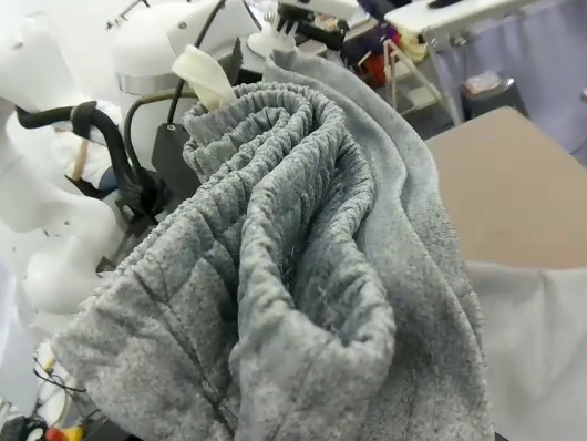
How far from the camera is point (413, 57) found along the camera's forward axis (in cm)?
338.6

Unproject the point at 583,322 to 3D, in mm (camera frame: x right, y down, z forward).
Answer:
(292, 104, 322)

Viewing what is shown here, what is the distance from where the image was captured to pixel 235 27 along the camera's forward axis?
27.9 centimetres

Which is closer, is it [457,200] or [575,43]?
[457,200]

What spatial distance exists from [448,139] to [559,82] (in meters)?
2.191

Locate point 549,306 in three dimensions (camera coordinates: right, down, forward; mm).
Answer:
(272, 92, 360)

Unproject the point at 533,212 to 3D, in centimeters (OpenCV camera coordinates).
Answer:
(31.7, -1.1, 46.7)

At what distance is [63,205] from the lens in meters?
0.662

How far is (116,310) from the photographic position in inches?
3.07

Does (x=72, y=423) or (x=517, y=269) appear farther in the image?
(x=72, y=423)

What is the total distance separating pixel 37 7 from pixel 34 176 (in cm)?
400.9

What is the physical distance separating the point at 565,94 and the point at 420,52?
1.658m

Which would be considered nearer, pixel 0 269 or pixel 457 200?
pixel 457 200

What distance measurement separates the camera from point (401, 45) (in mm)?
3296

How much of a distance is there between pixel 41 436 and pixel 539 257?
41.81 inches

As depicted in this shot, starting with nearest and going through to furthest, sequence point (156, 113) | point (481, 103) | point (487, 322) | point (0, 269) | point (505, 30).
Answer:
point (156, 113), point (487, 322), point (0, 269), point (481, 103), point (505, 30)

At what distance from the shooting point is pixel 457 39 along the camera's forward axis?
3.440 m

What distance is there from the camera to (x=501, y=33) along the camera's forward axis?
3.194 meters

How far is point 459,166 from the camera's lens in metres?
0.624

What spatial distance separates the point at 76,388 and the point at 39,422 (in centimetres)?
14.7

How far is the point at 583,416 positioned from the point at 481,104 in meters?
1.723

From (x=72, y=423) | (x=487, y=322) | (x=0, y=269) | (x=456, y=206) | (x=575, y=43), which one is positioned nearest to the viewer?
(x=487, y=322)

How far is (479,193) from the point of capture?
552mm
